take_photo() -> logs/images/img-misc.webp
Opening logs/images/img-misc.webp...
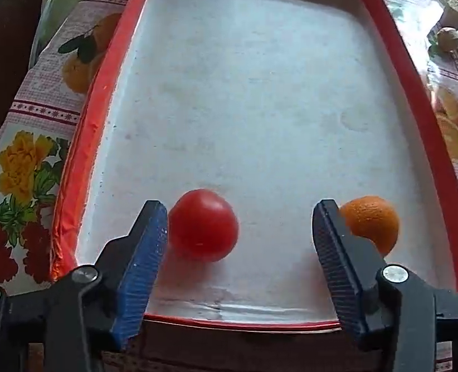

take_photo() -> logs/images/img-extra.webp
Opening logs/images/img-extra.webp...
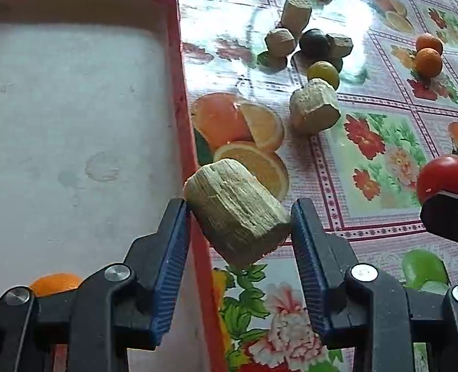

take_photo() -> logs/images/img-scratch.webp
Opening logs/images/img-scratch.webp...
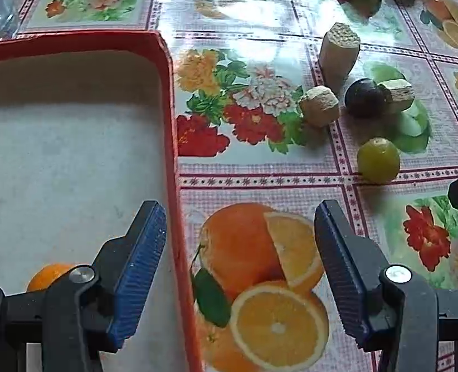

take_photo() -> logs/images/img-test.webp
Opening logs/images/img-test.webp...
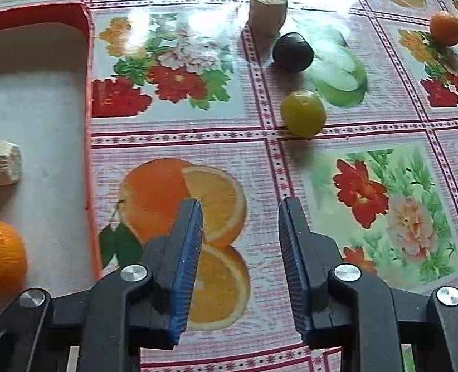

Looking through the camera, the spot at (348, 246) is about 178 mm away.
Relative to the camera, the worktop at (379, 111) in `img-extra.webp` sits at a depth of 273 mm.
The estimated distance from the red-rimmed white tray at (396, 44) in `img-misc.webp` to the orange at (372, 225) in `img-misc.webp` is 169 mm.
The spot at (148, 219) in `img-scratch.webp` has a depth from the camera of 109 mm.
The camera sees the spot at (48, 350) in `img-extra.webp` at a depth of 73 mm.
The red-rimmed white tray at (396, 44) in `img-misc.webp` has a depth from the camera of 234 mm.
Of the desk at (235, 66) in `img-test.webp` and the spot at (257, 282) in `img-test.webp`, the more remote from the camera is the desk at (235, 66) in `img-test.webp`.
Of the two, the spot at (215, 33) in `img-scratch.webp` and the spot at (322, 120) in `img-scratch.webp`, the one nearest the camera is the spot at (322, 120) in `img-scratch.webp`.
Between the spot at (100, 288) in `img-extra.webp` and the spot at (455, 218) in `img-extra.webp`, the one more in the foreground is the spot at (100, 288) in `img-extra.webp`.
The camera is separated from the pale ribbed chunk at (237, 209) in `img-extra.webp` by 113 mm.
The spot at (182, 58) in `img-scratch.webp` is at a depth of 226 mm.
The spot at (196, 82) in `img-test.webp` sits 206 mm from the camera.
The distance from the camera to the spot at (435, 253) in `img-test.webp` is 180 mm.
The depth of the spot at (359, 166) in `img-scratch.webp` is 192 mm.
